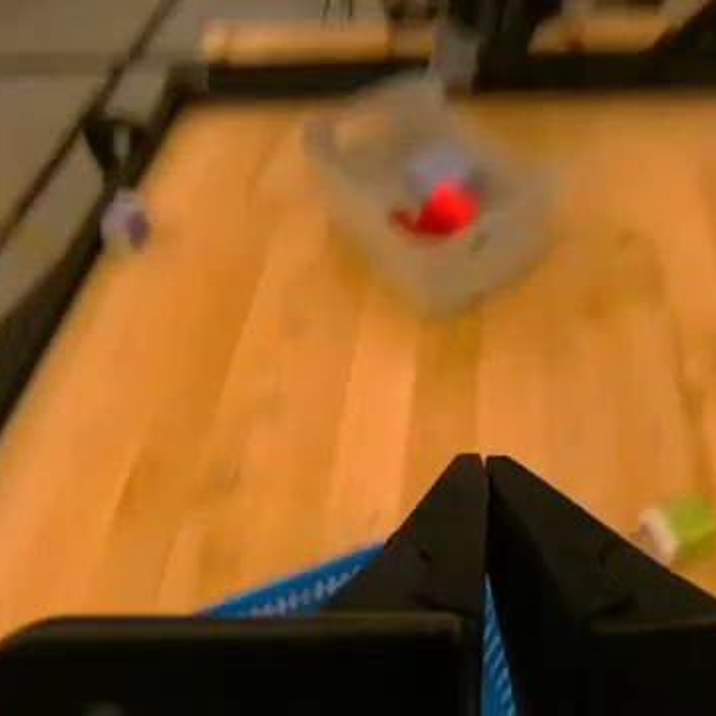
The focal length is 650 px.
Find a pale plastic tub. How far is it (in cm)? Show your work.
Position in the image: (364, 138)
Opposite edges: (333, 112), (518, 273)
Size in pixels = sqrt((518 - 333)^2 + (273 - 112)^2) = 245 px
Actual size ≈ 21.4 cm
Depth = focal length * actual size / size in pixels = 650 * 21.4 / 245 = 56.8 cm
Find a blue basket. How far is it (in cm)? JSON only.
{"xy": [289, 597], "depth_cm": 33.1}
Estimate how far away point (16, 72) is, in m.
2.62
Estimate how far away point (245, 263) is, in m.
0.56
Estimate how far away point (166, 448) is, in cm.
45.3
